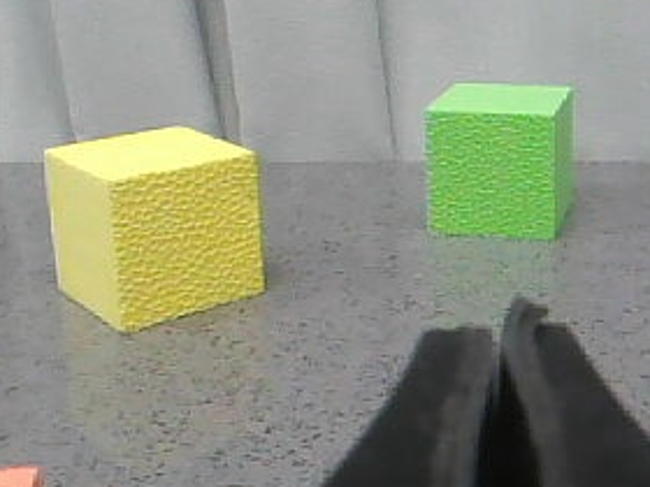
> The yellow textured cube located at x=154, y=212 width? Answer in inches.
Roughly 3.3 in.
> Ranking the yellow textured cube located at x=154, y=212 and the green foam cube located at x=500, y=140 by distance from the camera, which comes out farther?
The green foam cube is the farther one.
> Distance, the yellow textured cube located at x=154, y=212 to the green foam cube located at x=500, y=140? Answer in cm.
My estimate is 16.0 cm.
